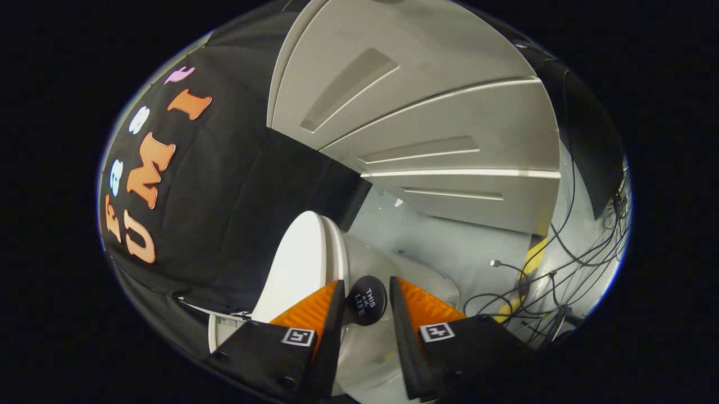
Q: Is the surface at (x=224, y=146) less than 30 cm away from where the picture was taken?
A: Nope.
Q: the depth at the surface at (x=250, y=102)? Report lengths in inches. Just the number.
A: 21.9
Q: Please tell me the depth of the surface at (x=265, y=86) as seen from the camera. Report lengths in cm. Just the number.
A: 55.6
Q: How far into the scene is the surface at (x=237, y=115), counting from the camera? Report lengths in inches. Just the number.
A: 21.7
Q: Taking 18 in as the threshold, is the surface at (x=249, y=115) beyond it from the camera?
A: Yep.
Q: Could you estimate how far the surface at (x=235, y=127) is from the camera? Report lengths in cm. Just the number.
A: 56.8
